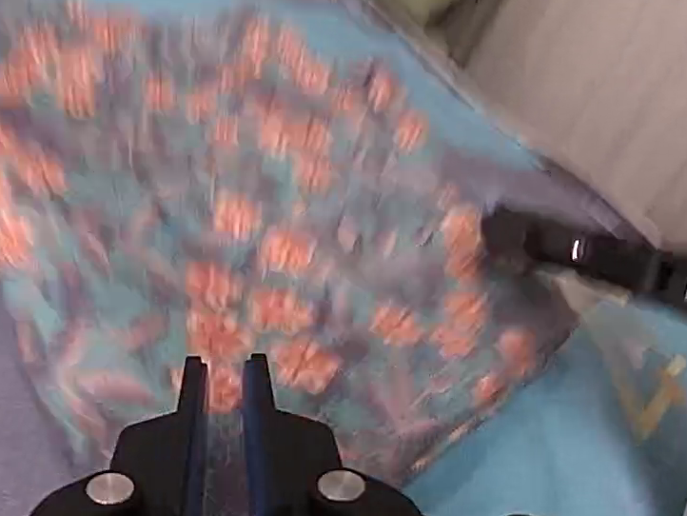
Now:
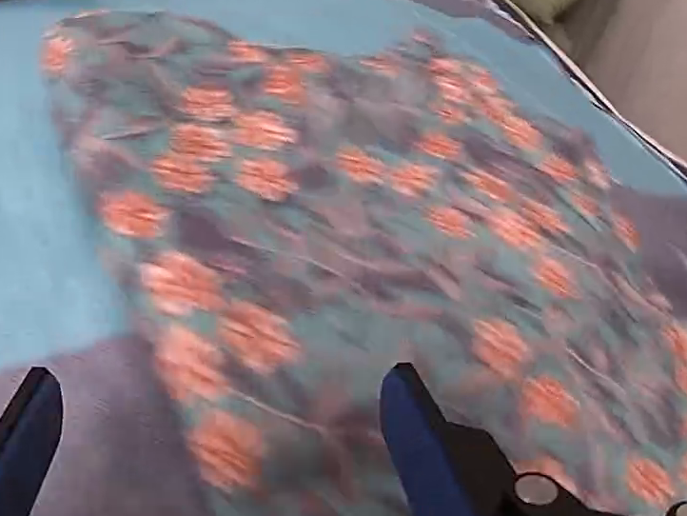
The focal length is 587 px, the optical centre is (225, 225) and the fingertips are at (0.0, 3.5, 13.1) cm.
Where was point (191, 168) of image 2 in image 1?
[19, 90]
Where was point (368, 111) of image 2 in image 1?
[172, 58]
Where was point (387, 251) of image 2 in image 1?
[163, 150]
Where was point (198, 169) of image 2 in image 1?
[24, 91]
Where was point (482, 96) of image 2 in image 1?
[282, 51]
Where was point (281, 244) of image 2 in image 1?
[77, 136]
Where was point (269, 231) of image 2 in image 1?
[70, 127]
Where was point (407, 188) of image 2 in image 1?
[195, 110]
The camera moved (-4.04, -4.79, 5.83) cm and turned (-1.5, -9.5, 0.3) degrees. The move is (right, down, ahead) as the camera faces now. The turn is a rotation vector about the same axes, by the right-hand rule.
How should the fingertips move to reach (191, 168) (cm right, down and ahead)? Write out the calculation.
Same point in image 1: (19, 90)
Lens distortion: too large to triangulate
Depth: about 19.8 cm
Right of the camera = (x - centre x) * depth / focal length = (191 - 225) * 19.8 / 587 = -1.1 cm
Down from the camera = (y - centre y) * depth / focal length = (168 - 225) * 19.8 / 587 = -1.9 cm
Offset = (right, down, depth) - fingertips = (-1.1, -1.9, 19.8) - (0.0, 3.5, 13.1) = (-1.1, -5.4, 6.7) cm
Is that point where the fingertips would close? no
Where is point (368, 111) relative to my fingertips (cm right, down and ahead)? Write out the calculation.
Same point in image 1: (172, 58)
Lens distortion: too large to triangulate
Depth: about 24.7 cm
Right of the camera: about 6.2 cm
Down from the camera: about -4.9 cm
Offset = (right, down, depth) - fingertips = (6.2, -4.9, 24.7) - (0.0, 3.5, 13.1) = (6.2, -8.4, 11.6) cm
Is that point where the fingertips would close? no
